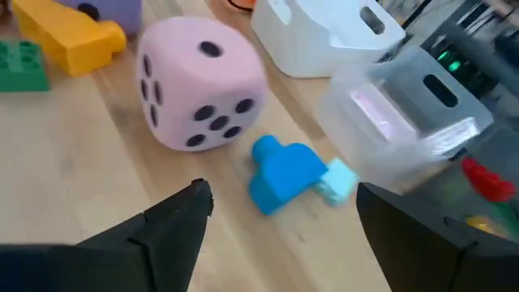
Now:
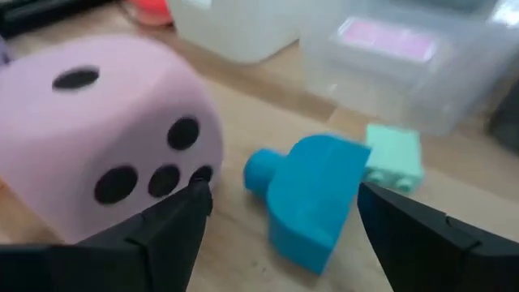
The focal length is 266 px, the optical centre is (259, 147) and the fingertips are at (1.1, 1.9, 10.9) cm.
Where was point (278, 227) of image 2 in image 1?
[259, 181]
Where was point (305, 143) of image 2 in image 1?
[297, 147]
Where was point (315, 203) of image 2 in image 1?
[285, 180]
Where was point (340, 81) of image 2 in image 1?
[336, 123]
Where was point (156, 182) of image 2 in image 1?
[216, 121]
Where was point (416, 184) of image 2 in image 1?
[341, 202]
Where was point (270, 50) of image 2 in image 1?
[305, 74]
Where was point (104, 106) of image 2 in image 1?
[221, 75]
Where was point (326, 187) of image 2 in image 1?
[294, 175]
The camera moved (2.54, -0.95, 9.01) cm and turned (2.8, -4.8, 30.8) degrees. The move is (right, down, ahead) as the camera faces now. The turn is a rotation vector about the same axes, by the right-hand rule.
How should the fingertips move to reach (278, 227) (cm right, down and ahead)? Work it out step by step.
Same point in image 1: (259, 181)
Lens distortion: small
Corrected for the turn = (259, 181) rotated by (-2.8, 4.8, -30.8) degrees = (301, 183)
Disparity in y = 183 - 227 = -44 px
Pixels from centre = 183 - 147 = 36 px
Depth = (focal length * move down - pixels from centre * move ahead) / disparity = (266 * (-0.95) - 36 * 9.01) / (-44) = (-252.7 - 324.36) / (-44) = -577.06 / (-44) = 13.1 cm
Right of the camera = (x - centre x) * depth / focal length = (278 - 259) * 13.1 / 266 = 0.9 cm
Down from the camera = (y - centre y) * depth / focal length = (227 - 147) * 13.1 / 266 = 3.9 cm
From the fingertips = (right, down, depth) - fingertips = (0.9, 3.9, 13.1) - (1.1, 1.9, 10.9) = (-0.2, 2.0, 2.2) cm
Would the fingertips close on that exact spot? no
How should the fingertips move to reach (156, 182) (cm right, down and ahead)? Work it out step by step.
Same point in image 1: (216, 121)
Lens distortion: small
Corrected for the turn = (216, 121) rotated by (-2.8, 4.8, -30.8) degrees = (234, 153)
Disparity in x = 234 - 156 = 78 px
Pixels from centre = 234 - 259 = -25 px
Depth = (focal length * move right - pixels from centre * move ahead) / disparity = (266 * 2.54 - (-25) * 9.01) / 78 = (675.64 - (-225.25)) / 78 = 900.89 / 78 = 11.5 cm
Right of the camera = (x - centre x) * depth / focal length = (156 - 259) * 11.5 / 266 = -4.5 cm
Down from the camera = (y - centre y) * depth / focal length = (182 - 147) * 11.5 / 266 = 1.5 cm
From the fingertips = (right, down, depth) - fingertips = (-4.5, 1.5, 11.5) - (1.1, 1.9, 10.9) = (-5.6, -0.4, 0.6) cm
Would the fingertips close on that exact spot? no
